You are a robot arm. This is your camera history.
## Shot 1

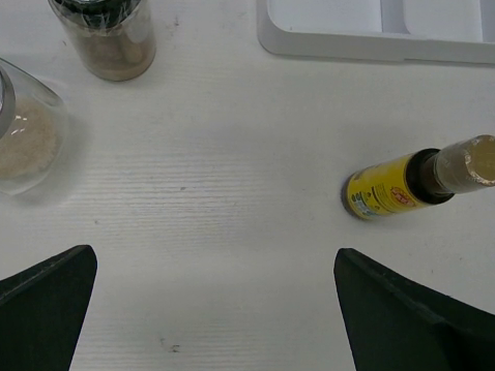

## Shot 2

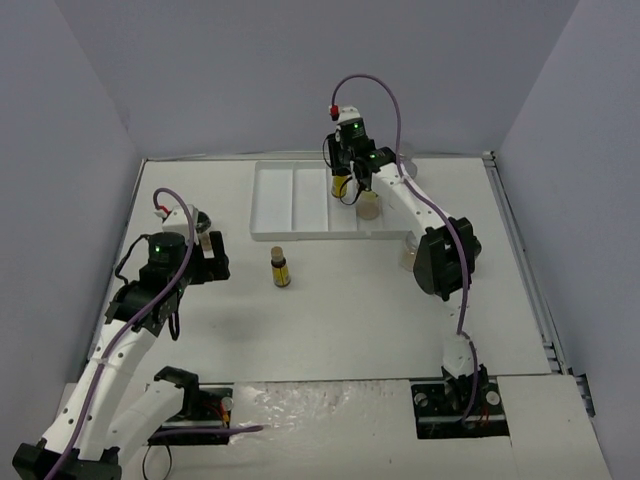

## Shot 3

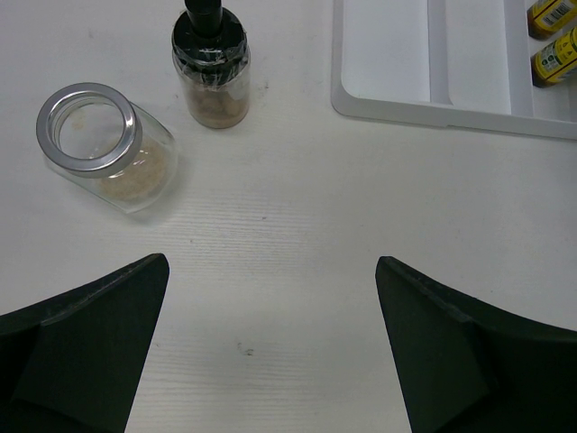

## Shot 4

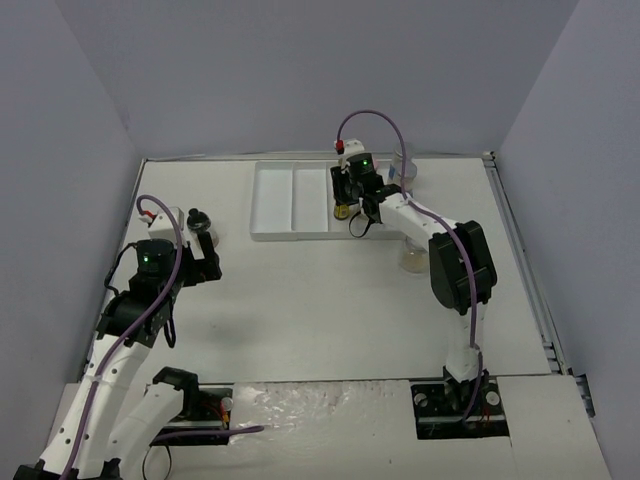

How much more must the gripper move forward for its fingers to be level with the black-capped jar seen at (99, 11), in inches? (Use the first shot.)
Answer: 6.3 inches.
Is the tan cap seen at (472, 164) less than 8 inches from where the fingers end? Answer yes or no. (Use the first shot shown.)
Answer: Yes.
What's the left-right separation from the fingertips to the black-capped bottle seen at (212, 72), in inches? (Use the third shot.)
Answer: Left: 2.0 inches.
